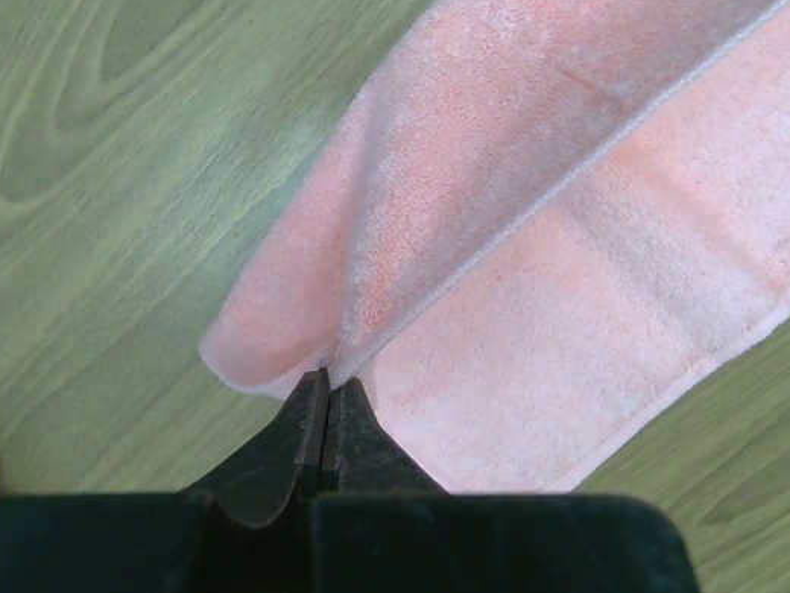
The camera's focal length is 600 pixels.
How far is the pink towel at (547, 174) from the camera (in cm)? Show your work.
True size ≈ 16.7 cm
Edges: (381, 67), (776, 323)
Apparent size = √((776 − 381)² + (323 − 67)²) = 471 px
Distance = focal length × true size ÷ apparent size = 600 × 16.7 ÷ 471 = 21.3 cm
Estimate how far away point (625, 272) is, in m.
0.207
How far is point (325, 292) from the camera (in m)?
0.209
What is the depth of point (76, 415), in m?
0.236
